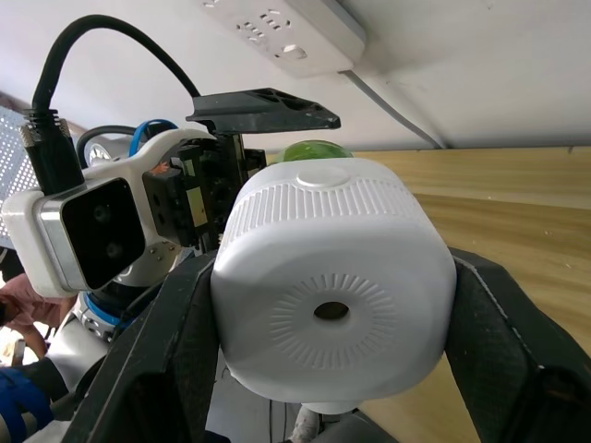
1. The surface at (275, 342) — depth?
3.5 inches
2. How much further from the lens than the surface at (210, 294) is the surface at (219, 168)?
3.4 inches
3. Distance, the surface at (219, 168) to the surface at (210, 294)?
3.8 inches
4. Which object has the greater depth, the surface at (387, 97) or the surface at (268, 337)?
the surface at (387, 97)
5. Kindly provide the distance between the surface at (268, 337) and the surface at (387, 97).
12.7 inches
